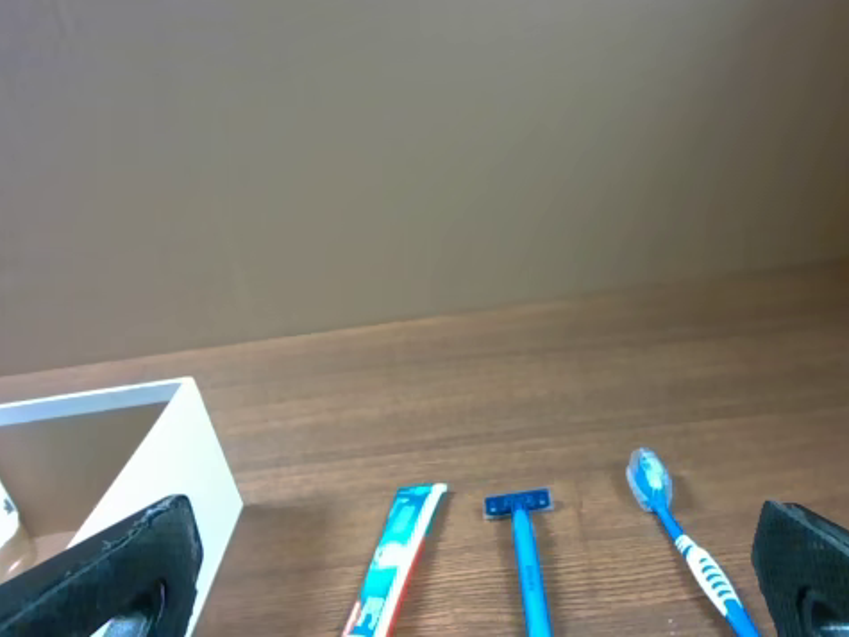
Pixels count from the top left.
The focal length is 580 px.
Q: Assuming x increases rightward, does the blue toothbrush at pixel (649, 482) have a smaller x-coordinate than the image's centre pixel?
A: no
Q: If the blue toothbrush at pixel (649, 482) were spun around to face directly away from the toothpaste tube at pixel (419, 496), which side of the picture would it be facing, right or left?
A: right
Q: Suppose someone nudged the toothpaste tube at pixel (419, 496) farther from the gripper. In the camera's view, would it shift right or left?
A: left
